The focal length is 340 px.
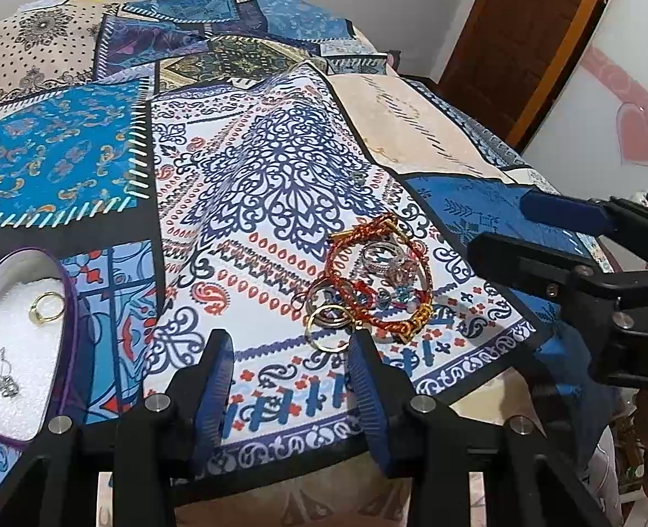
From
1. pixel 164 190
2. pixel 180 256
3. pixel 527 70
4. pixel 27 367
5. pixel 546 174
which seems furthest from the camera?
pixel 527 70

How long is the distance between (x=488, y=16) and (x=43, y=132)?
7.269 ft

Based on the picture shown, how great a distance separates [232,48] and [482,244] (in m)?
0.441

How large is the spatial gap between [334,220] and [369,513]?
13.5 cm

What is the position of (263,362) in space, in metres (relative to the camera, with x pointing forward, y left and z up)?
(0.122, 0.022, -0.037)

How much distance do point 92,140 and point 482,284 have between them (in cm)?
29.0

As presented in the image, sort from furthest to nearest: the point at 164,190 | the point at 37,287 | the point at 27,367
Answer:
the point at 164,190
the point at 37,287
the point at 27,367

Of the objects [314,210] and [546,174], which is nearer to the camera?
[314,210]

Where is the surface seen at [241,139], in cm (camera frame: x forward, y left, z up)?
(23.1, 5.9, 9.1)

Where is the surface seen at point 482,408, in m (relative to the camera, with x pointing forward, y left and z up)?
(0.110, -0.061, -0.054)

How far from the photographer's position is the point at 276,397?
11.2 cm

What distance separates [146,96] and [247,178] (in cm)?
21.9

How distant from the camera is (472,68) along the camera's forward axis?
1.694m

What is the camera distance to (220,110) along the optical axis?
10.49 inches

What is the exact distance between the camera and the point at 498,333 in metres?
0.136

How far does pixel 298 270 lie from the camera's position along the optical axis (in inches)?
6.04

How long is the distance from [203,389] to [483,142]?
391 millimetres

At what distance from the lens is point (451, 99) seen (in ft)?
6.333

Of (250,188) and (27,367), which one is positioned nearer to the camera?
(27,367)

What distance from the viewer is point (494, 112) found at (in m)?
1.638

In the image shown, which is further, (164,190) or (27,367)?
(164,190)

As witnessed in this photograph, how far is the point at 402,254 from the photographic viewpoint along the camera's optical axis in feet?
0.567

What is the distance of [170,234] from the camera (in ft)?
0.625
